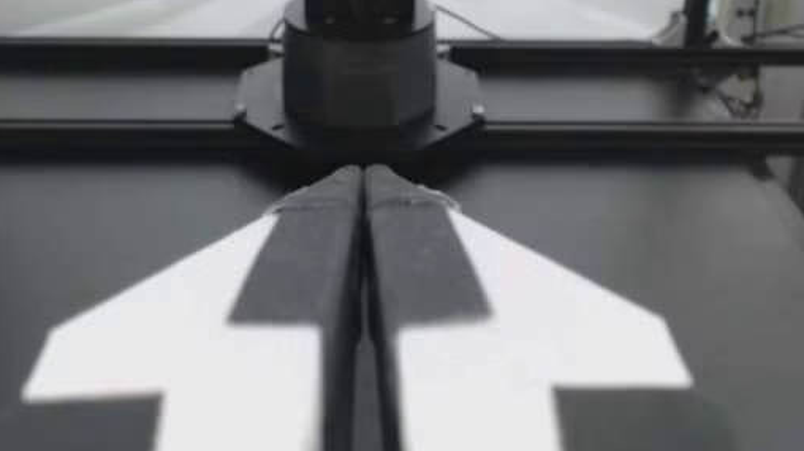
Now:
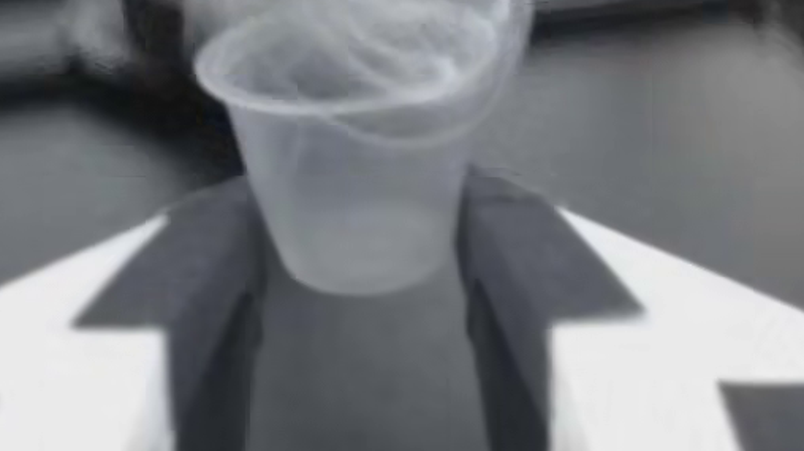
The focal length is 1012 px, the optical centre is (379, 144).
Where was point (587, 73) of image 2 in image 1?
[628, 173]
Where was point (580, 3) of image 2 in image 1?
[628, 119]
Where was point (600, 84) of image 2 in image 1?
[637, 183]
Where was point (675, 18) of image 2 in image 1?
[699, 139]
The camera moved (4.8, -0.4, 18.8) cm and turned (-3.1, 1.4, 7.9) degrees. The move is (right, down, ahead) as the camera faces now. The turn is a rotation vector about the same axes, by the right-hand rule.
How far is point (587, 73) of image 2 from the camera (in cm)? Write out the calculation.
In image 1: (628, 173)
Lens distortion: small
With the camera's turn undone = (628, 173) rotated by (3.1, -1.4, -7.9) degrees = (600, 86)
Parallax in x = 600 − 587 = 13 px
Pixels from centre = 600 − 379 = 221 px
Depth = (focal length × move right − pixels from centre × move ahead) / parallax = (1012 × 4.8 − 221 × 18.8) / 13 = (4857.6 − 4154.8) / 13 = 702.8 / 13 = 54.1 cm
